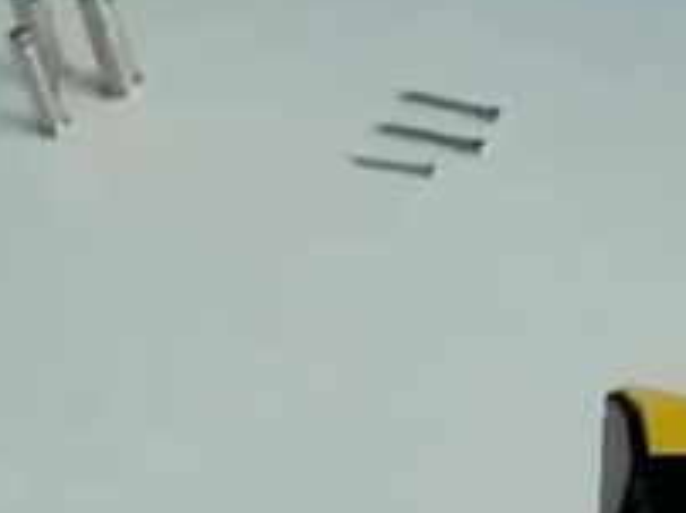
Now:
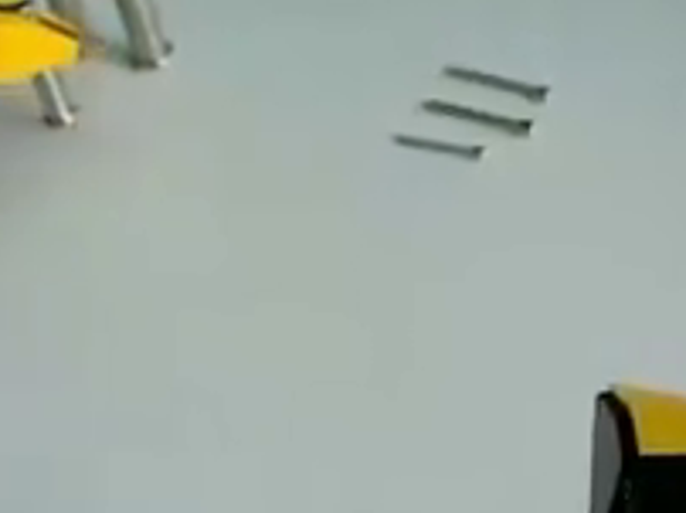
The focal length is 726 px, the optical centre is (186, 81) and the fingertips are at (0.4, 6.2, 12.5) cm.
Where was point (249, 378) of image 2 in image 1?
[215, 383]
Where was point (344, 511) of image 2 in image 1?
[310, 510]
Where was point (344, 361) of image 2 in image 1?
[306, 366]
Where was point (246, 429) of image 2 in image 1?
[212, 432]
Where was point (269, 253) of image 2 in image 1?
[234, 265]
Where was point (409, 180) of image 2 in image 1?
[373, 198]
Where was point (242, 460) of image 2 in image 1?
[209, 461]
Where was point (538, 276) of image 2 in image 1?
[492, 285]
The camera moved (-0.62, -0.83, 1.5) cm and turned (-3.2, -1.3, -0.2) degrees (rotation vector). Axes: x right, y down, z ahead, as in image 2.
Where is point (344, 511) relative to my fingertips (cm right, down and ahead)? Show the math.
Match in image 1: (310, 510)
Lens distortion: too large to triangulate
Depth ≈ 17.6 cm
Right of the camera ≈ 4.5 cm
Down from the camera ≈ 12.2 cm
From the fingertips = (right, down, depth) − fingertips = (4.5, 12.2, 17.6) − (0.4, 6.2, 12.5) = (4.1, 6.0, 5.1) cm
Between the fingers? no
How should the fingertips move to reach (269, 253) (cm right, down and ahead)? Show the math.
Match in image 1: (234, 265)
Lens distortion: small
Without the rotation = (234, 265) rotated by (3.2, 1.3, 0.2) degrees = (249, 223)
Disparity in y = 223 − 253 = -30 px
Pixels from centre = 223 − 81 = 142 px
Depth = (focal length × move down − pixels from centre × move ahead) ÷ disparity = (726 × (-0.83) − 142 × 1.5) ÷ (-30) = (-602.58 − 213) ÷ (-30) = -815.58 ÷ (-30) = 27.2 cm
Right of the camera ≈ 3.2 cm
Down from the camera ≈ 6.6 cm
From the fingertips = (right, down, depth) − fingertips = (3.2, 6.6, 27.2) − (0.4, 6.2, 12.5) = (2.8, 0.4, 14.7) cm
Between the fingers? no
